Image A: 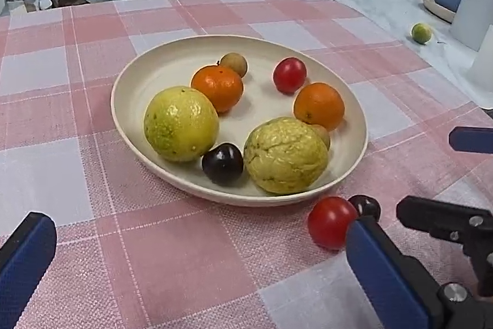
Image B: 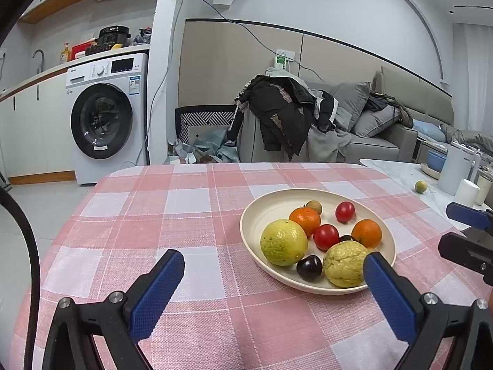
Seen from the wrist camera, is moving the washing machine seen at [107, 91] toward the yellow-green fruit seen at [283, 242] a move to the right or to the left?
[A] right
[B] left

[A] right

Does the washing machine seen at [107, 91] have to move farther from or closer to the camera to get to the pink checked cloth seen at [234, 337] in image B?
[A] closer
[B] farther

[A] closer

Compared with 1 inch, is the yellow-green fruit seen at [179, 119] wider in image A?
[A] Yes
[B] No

[A] Yes

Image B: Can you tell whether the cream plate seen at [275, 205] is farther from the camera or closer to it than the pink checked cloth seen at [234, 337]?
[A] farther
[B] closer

[A] farther

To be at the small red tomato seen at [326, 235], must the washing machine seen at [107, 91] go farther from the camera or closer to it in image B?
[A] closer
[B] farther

[A] closer

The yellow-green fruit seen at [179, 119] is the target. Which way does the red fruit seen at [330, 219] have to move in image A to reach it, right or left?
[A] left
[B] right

[A] left

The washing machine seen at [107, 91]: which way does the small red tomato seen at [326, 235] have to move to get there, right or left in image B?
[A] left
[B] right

[A] left

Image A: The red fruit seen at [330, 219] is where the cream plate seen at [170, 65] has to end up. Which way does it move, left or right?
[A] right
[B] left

[A] right

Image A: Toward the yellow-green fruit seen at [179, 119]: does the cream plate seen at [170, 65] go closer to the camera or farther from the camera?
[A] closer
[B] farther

[A] closer

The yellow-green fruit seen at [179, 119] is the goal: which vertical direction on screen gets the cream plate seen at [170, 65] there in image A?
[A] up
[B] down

[B] down

